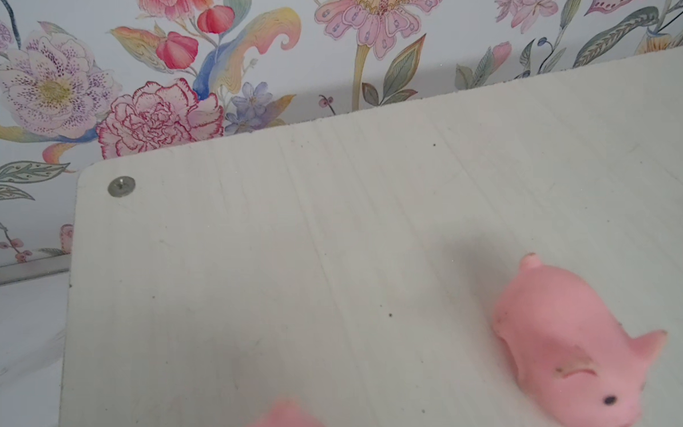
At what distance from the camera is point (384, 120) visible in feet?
0.680

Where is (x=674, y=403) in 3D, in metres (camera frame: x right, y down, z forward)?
(0.104, 0.057, 0.135)

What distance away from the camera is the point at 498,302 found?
0.137m

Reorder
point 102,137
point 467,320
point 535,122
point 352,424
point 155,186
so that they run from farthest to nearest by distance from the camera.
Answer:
point 102,137, point 535,122, point 155,186, point 467,320, point 352,424

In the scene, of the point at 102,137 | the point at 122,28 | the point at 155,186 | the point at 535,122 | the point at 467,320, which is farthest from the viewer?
the point at 102,137

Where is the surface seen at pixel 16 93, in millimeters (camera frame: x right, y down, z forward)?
(-344, -120, 371)

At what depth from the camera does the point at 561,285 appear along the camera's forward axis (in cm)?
12.7

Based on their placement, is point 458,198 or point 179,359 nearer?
point 179,359

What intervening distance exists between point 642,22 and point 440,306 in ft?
2.128

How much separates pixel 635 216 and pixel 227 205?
0.175m

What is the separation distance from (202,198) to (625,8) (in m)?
0.645

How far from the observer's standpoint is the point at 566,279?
129mm

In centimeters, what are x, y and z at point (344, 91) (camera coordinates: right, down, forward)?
(-0.1, -15.0, 52.7)

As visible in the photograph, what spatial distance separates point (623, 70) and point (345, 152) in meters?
0.176

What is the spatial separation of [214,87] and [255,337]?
1.280 ft

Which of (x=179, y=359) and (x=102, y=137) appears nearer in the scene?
(x=179, y=359)

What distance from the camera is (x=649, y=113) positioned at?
226 millimetres

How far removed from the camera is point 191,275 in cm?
14.3

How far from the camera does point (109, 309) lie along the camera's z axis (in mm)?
130

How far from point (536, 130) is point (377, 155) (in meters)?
0.084

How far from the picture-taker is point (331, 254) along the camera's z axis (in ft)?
0.509

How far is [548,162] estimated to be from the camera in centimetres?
19.8

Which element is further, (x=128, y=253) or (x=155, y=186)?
(x=155, y=186)
